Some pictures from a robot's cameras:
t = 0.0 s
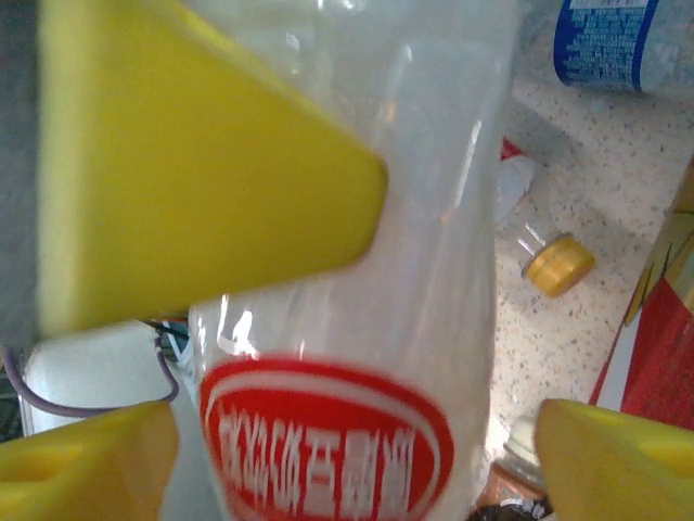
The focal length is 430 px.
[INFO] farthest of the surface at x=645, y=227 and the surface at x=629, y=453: surface at x=645, y=227
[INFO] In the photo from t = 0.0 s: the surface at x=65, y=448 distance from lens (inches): 2.8
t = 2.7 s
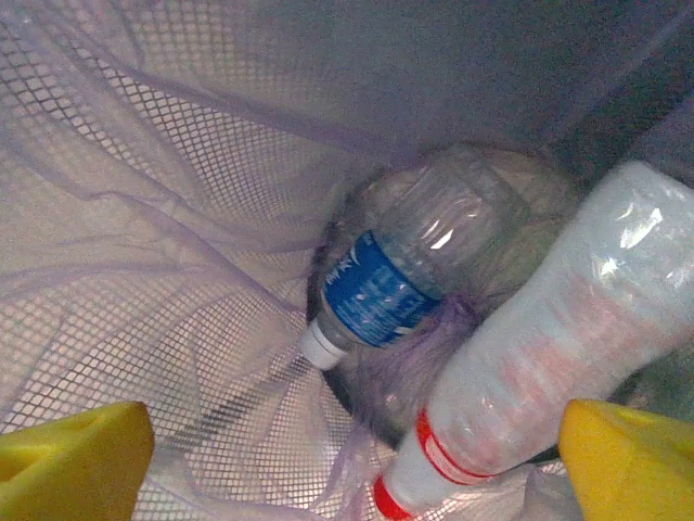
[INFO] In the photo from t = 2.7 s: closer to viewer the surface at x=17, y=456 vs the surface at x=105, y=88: surface at x=17, y=456
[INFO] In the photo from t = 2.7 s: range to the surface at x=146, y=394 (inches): 6.7
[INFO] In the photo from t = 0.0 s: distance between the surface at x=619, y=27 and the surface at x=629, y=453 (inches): 7.8
